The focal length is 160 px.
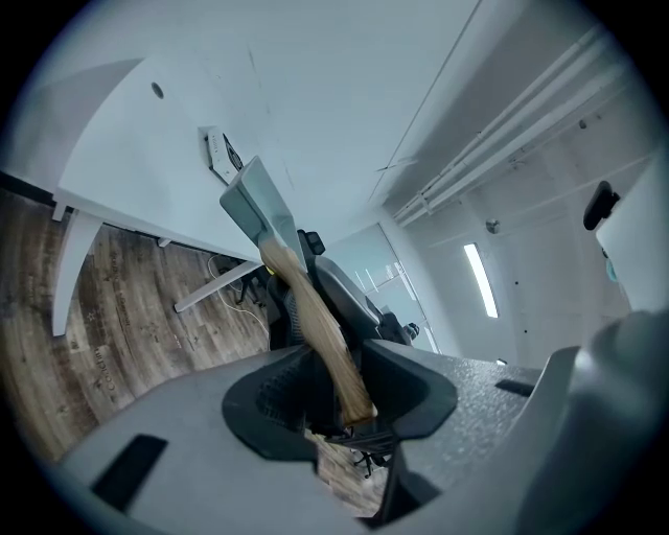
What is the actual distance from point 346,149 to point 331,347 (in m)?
1.40

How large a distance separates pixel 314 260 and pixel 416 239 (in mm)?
3321

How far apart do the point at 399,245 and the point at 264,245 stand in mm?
3144

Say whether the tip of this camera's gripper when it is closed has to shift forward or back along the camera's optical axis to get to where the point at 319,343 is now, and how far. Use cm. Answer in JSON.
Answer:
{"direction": "back", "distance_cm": 2.2}

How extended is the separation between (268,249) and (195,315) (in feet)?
4.63

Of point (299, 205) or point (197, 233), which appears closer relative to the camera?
point (197, 233)

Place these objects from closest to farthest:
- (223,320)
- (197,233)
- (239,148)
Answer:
1. (197,233)
2. (239,148)
3. (223,320)

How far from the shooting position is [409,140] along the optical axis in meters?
1.24

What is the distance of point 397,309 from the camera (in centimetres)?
292.6

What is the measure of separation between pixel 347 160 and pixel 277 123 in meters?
0.73

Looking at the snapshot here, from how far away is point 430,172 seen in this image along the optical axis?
2.27 m

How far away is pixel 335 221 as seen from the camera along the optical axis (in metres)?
2.55

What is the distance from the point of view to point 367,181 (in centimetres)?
175.5

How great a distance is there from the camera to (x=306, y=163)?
1.05 m

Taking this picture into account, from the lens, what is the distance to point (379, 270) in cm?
292.9

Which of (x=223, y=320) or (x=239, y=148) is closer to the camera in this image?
(x=239, y=148)

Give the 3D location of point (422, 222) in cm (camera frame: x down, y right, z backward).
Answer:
(-91.8, 176.4, -294.9)

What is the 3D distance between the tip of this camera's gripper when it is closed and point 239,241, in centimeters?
58.1

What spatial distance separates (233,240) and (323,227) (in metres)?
2.17

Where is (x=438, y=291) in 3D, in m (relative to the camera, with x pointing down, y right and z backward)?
(0.508, 2.119, -2.948)

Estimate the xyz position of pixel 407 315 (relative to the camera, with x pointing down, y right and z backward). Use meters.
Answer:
(0.966, 1.401, -2.926)

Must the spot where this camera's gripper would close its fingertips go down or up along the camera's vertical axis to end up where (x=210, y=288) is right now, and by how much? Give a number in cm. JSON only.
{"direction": "down", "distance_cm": 8.6}

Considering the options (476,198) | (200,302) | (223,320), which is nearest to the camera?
(200,302)

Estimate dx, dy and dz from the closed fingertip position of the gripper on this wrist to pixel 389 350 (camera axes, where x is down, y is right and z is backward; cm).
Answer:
(-1.0, 1.9, 3.5)

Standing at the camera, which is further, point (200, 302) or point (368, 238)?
point (368, 238)

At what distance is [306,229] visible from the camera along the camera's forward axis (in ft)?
7.53

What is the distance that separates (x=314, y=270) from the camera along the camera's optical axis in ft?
0.34
